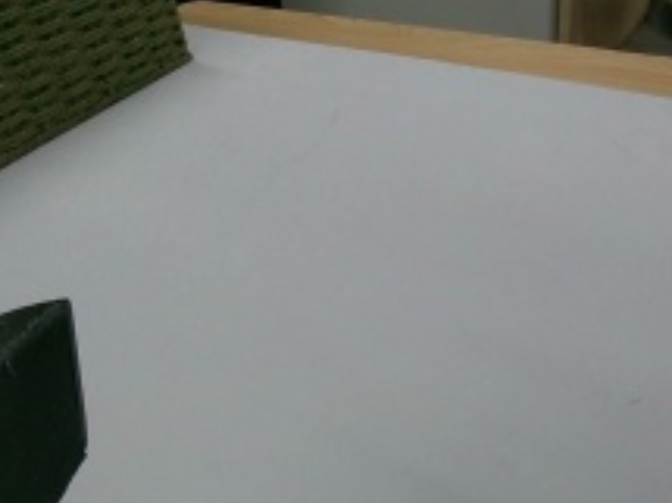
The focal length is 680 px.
| deeper object, point (542, 26) vs point (126, 42) | point (542, 26) |
| deeper object, point (107, 92) vs point (107, 367) | point (107, 92) |
| deeper object, point (217, 423) vs point (20, 448) | point (217, 423) |
| measured depth of point (561, 207) | 33.2cm |
| point (107, 92) to point (542, 26) dist | 123.4cm |
